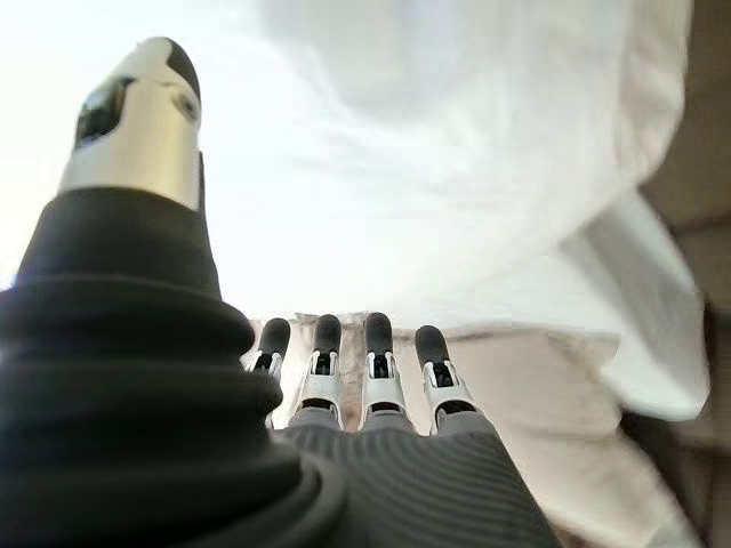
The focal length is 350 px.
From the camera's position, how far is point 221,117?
43.7cm

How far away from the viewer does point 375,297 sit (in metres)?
0.732

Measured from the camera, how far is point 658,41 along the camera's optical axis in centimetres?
35.6

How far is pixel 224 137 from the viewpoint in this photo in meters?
0.469

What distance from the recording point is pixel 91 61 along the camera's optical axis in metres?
0.397

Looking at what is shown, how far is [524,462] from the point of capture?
22.34 inches

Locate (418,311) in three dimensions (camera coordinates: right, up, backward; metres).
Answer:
(0.149, -0.110, -0.682)

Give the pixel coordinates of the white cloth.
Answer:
(457, 171)

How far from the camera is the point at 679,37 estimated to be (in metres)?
0.352

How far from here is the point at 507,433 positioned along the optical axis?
1.877 ft

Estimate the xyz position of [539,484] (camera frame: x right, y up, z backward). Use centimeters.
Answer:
(30.5, -35.5, -56.4)
